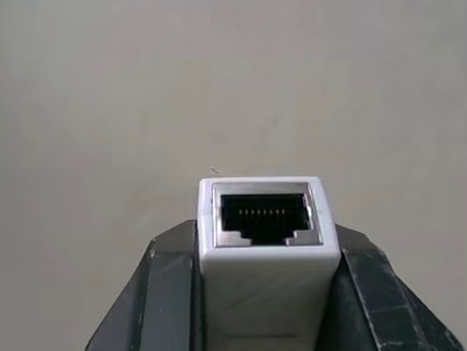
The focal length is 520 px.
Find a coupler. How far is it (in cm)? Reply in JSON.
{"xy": [263, 249], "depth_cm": 7.6}
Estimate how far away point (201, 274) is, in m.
0.076
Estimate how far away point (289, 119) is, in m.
0.132
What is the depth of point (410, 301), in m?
0.070
